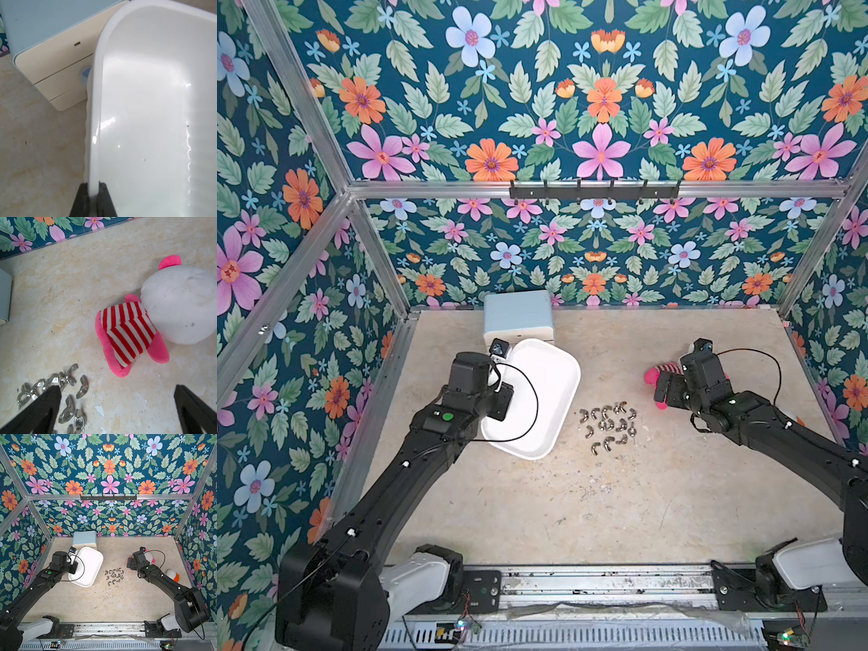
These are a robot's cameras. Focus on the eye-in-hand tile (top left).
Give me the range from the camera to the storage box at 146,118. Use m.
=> It's roughly 0.156 meters from the lens.
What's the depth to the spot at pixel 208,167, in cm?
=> Approximately 16.1 centimeters.
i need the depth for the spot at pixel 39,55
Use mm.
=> The depth is 177 millimeters.
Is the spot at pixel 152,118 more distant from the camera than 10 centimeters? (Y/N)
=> Y
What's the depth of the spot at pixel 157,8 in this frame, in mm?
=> Roughly 97 millimeters from the viewpoint.
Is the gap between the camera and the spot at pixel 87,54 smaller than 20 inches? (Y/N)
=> Y
